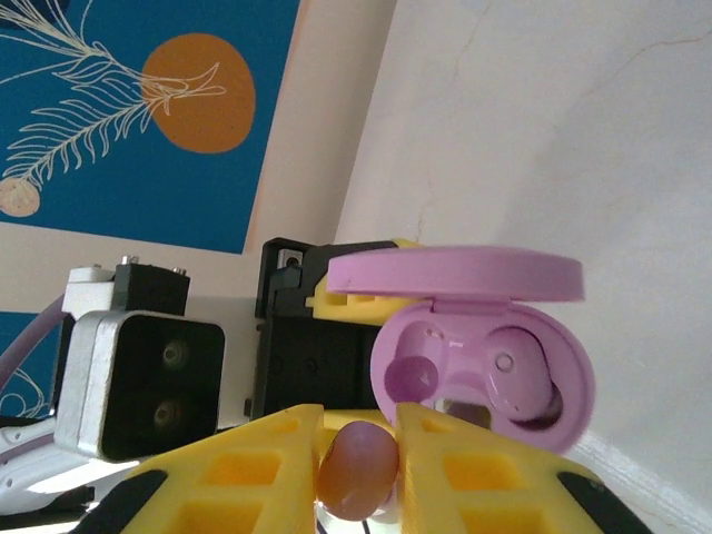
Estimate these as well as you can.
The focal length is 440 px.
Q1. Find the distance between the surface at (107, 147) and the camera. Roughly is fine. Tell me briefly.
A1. Depth: 23 inches.

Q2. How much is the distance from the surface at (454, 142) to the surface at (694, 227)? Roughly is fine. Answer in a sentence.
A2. I'd say 11 inches.

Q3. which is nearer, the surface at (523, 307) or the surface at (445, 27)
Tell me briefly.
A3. The surface at (523, 307), I think.

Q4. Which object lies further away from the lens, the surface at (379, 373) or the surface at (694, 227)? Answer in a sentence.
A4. The surface at (694, 227) sits farther back.

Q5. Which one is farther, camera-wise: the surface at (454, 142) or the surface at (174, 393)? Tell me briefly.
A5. The surface at (454, 142).

